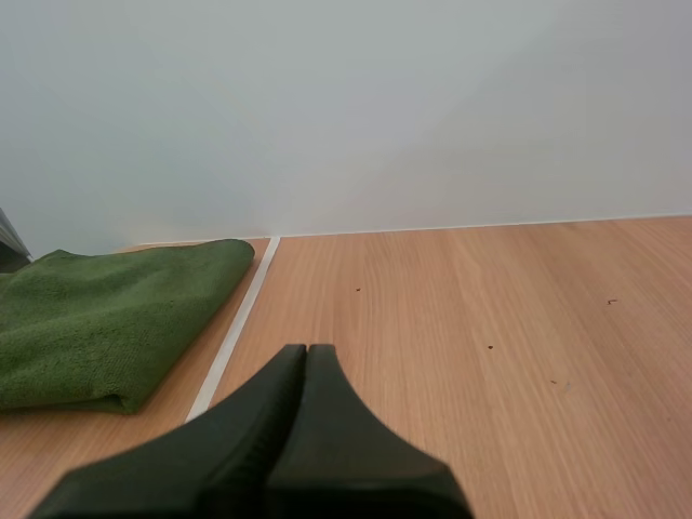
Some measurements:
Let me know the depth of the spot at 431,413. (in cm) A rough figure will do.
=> Depth: 27 cm.
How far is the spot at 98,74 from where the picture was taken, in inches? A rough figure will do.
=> Depth: 16 in.
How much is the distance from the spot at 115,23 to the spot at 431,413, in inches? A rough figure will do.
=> 17 in or so.
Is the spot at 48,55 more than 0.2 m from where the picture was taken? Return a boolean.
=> true
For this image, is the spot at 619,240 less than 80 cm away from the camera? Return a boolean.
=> true
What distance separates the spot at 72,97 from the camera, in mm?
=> 431 mm, roughly.
